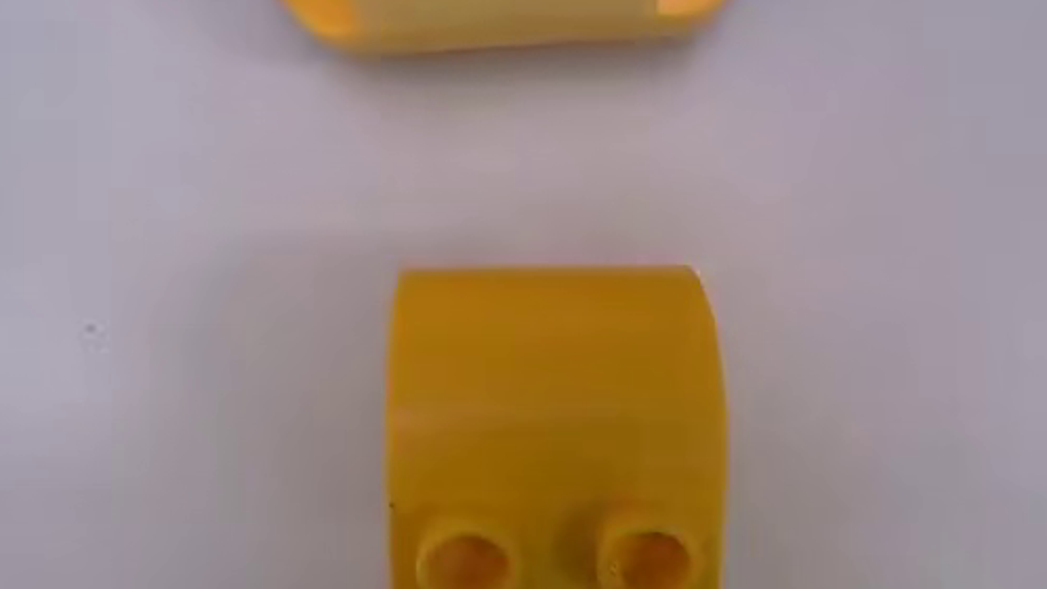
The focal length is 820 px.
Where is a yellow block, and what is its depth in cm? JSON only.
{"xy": [556, 396], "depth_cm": 7.4}
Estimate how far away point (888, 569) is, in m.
0.12
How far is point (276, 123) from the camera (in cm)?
11.3
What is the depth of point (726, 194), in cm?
11.1
